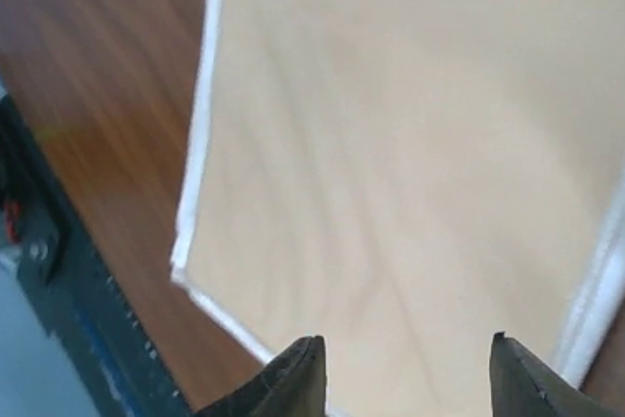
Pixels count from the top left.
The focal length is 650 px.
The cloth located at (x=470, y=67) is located 12.4 centimetres from the end effector's fingertips.
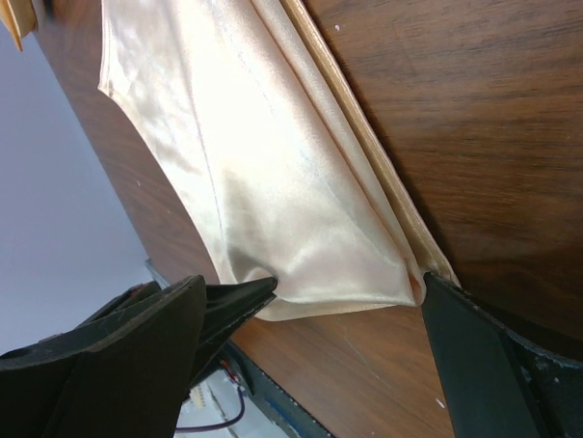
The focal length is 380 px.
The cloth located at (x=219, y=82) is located 11.1 centimetres from the end effector's fingertips.
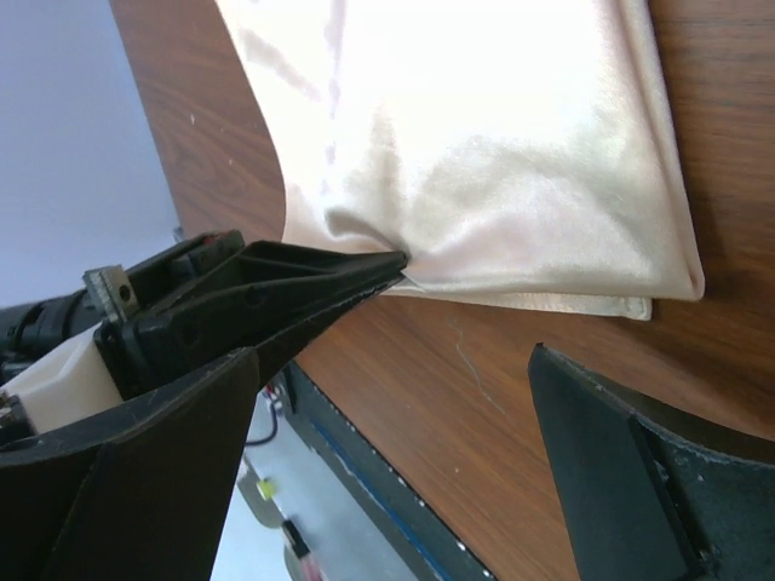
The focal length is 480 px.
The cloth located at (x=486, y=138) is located 8.2 centimetres from the end effector's fingertips.
